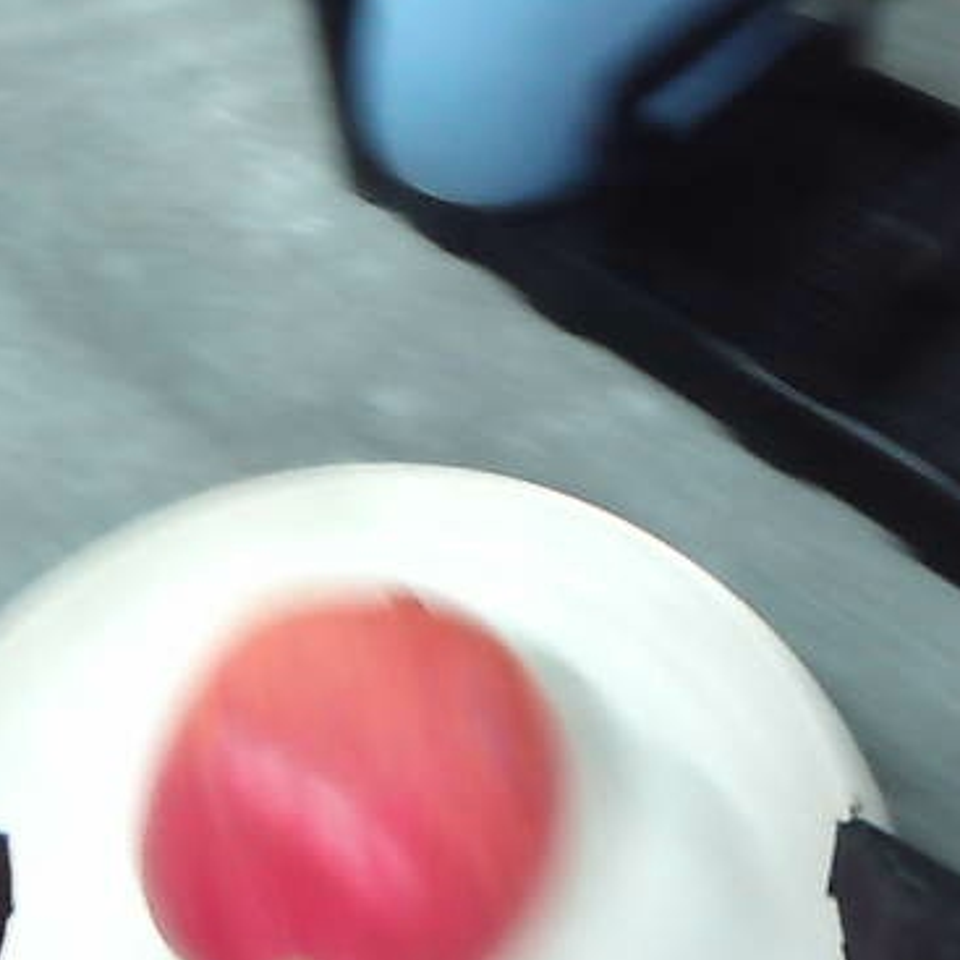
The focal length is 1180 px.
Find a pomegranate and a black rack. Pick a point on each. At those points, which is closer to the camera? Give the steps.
Pomegranate: pixel (349, 833), depth ≈ 18.6 cm
Black rack: pixel (958, 328), depth ≈ 28.5 cm
Comparison: 18.6 < 28.5
Closer: pomegranate
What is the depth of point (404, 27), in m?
0.23
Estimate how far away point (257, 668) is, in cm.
20.5
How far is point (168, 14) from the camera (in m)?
0.42
